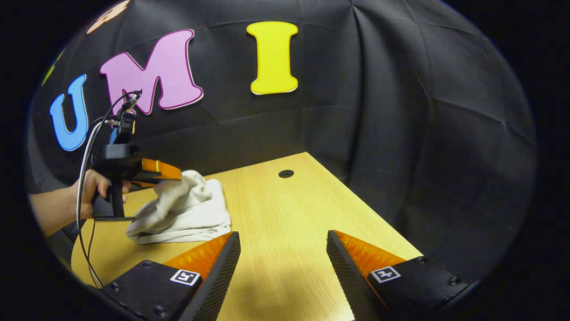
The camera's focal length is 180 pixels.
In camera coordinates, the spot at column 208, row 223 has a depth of 15 inches.
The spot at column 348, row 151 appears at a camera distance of 27 inches.
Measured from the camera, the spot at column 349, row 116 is 24 inches away.
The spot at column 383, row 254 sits 4 inches from the camera.
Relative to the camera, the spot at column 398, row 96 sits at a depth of 18 inches.
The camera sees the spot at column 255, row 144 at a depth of 25 inches.
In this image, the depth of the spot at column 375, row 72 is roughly 18 inches.
